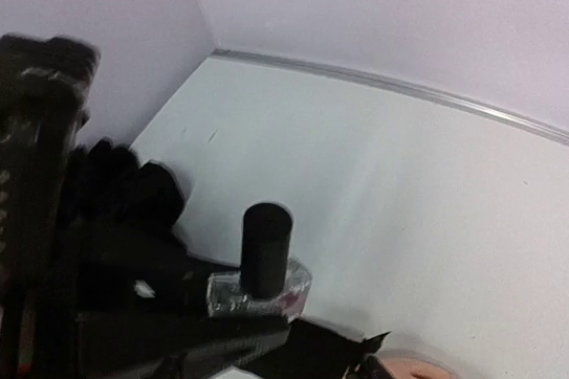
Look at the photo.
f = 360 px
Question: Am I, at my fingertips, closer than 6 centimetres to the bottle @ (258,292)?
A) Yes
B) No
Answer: A

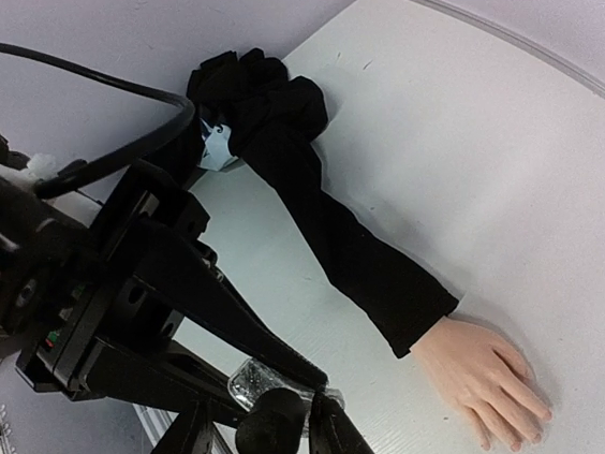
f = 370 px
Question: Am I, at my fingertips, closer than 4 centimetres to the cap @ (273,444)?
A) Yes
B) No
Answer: A

